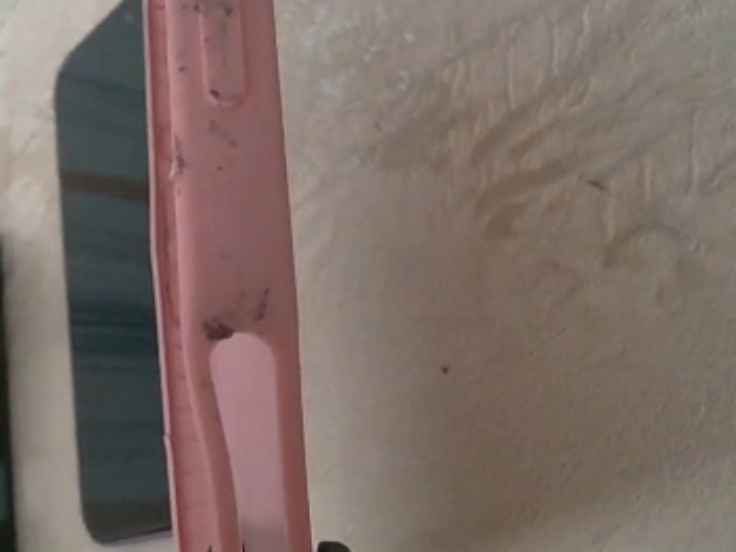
point-to-point distance the surface at (272, 26)–the surface at (231, 30):
0.4 cm
distance to the surface at (394, 377) minus distance to the surface at (519, 515):
2.1 cm
real distance the surface at (519, 515) to the surface at (371, 90):
9.1 cm
how much farther the surface at (371, 90) is than the surface at (272, 26):
9.9 cm
distance from camera to the surface at (231, 30):
7.6 cm
viewer distance to the surface at (145, 208):
21.4 cm
